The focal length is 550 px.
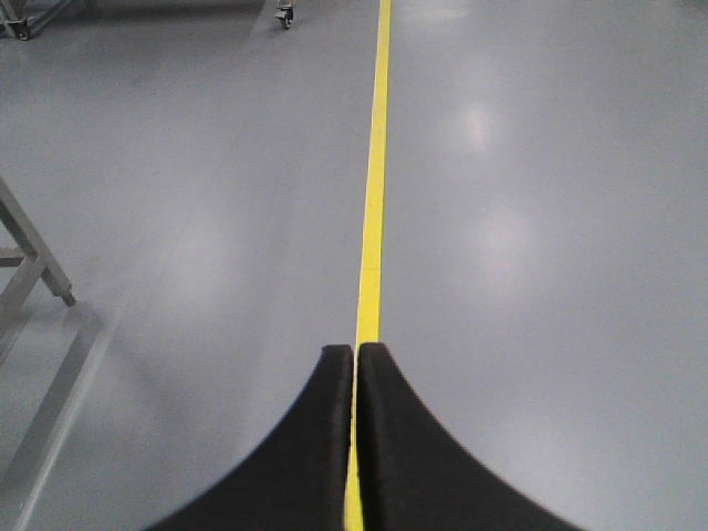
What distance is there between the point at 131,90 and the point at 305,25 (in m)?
0.897

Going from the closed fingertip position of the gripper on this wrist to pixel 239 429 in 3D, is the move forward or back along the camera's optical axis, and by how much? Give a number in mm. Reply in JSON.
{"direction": "forward", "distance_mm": 1073}

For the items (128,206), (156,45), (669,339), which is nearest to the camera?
(669,339)

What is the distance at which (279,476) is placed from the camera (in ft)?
0.226

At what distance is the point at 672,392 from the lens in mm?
1178

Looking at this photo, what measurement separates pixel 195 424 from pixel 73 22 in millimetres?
2650

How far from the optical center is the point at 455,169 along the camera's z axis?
1.786 meters

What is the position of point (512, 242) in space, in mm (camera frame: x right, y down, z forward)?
(449, -13, 1529)

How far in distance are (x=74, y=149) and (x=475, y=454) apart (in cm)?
176.0

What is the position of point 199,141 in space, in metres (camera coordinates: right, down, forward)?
(-0.561, -0.393, 2.020)

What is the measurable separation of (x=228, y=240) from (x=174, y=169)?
1.465 ft

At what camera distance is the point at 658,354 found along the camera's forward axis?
1.245 metres

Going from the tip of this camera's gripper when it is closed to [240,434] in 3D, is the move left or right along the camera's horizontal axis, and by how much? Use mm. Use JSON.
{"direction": "left", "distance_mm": 241}

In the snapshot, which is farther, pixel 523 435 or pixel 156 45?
pixel 156 45

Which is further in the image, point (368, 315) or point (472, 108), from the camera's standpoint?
point (472, 108)

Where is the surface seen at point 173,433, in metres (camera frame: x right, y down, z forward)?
(-0.390, 0.406, 1.202)

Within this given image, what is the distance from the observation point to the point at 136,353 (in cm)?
136.1

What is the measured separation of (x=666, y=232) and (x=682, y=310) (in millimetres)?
275

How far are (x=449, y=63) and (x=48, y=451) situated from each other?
196.0 cm

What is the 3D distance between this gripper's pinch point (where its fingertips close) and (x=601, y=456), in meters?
1.157

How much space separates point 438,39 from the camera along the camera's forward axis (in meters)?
2.467

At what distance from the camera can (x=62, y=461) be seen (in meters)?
1.175

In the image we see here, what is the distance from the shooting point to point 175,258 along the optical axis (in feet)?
5.220

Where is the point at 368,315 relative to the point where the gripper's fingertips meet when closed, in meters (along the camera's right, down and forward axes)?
(0.043, 0.144, 1.267)

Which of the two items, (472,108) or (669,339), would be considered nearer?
(669,339)

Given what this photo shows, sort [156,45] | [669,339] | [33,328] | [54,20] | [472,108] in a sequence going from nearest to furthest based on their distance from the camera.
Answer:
[669,339], [33,328], [472,108], [156,45], [54,20]

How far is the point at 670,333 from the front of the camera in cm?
128.3
